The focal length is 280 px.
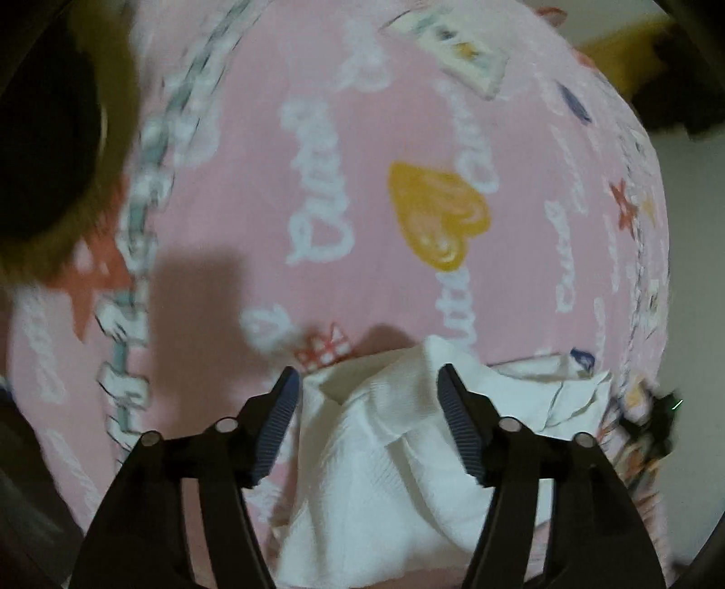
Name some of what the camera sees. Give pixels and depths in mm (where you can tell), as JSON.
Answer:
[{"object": "yellow heart", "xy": [437, 213], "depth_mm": 259}, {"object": "pink printed bedsheet", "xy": [372, 150], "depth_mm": 236}, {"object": "white textured garment", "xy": [376, 449]}]

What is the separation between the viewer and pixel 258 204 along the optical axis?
20.8 centimetres

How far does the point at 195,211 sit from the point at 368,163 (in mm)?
159

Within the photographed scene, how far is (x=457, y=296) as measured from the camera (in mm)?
267

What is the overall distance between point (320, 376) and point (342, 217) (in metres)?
0.14

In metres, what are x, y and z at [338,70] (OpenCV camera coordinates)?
(-0.028, -0.243, 0.219)

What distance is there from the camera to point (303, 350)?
0.23 meters

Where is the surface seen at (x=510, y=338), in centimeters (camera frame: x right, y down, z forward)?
(16.9, 4.5, 29.3)

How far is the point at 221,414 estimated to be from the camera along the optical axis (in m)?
0.20

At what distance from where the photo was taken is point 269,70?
7.76 inches

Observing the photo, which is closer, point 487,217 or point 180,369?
point 180,369

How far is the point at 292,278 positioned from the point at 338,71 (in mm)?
225

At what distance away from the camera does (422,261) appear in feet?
0.84

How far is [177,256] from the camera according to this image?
0.617 ft

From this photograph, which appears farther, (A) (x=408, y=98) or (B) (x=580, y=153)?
(B) (x=580, y=153)

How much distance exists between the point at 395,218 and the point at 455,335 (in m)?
0.13

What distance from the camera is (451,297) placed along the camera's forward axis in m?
0.27
